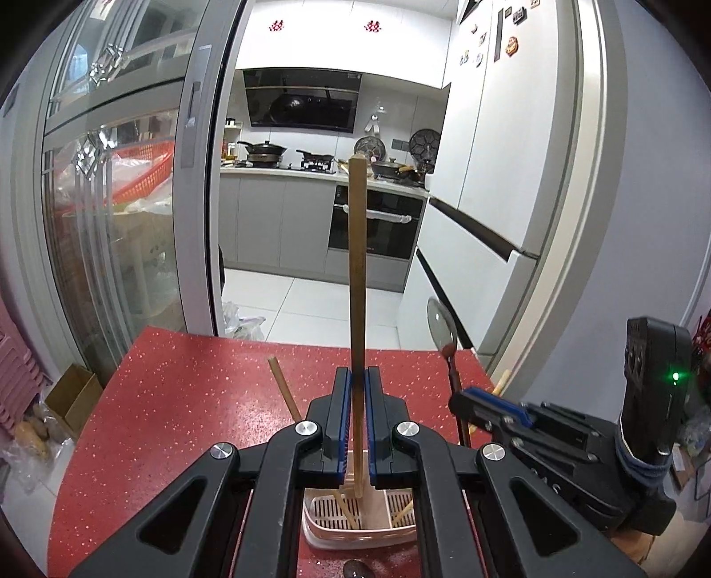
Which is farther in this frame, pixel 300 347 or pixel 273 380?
pixel 300 347

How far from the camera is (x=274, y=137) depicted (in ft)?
6.285

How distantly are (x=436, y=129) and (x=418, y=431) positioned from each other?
8.021ft

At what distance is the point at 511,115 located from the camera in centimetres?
51.7

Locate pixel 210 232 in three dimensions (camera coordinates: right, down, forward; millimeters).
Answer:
(-271, -131, 439)

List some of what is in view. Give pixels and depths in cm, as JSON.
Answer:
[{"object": "wooden chopstick", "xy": [357, 267], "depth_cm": 9.4}, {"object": "pink utensil holder", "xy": [320, 529], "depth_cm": 15.6}, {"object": "red speckled table", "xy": [178, 400], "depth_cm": 35.4}]

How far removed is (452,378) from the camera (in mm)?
196

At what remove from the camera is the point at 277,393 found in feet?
1.389

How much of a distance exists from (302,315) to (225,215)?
97.1 centimetres

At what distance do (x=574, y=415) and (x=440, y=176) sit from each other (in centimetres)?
118.9

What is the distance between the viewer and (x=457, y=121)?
0.908 m

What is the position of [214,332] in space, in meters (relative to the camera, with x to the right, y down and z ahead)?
(-0.311, 0.061, 0.533)

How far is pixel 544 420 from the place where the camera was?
14.8 cm

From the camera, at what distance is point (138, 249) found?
502 mm

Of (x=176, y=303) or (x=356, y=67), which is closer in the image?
(x=176, y=303)

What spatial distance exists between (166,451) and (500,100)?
109.5 cm

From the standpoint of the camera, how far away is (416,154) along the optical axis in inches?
79.07

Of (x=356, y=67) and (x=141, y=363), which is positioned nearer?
(x=141, y=363)
